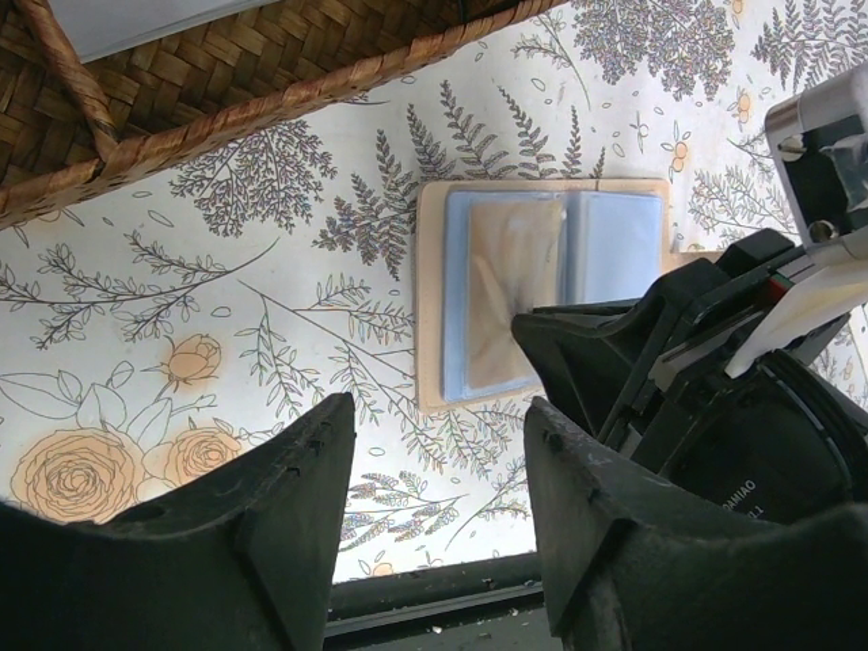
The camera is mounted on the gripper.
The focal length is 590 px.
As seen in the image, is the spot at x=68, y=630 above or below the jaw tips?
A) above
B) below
B) below
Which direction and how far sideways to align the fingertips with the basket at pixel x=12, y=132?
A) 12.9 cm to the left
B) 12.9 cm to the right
A) 12.9 cm to the left
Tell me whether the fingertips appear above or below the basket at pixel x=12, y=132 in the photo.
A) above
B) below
B) below
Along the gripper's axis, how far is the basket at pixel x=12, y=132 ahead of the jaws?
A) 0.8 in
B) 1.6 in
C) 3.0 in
C) 3.0 in
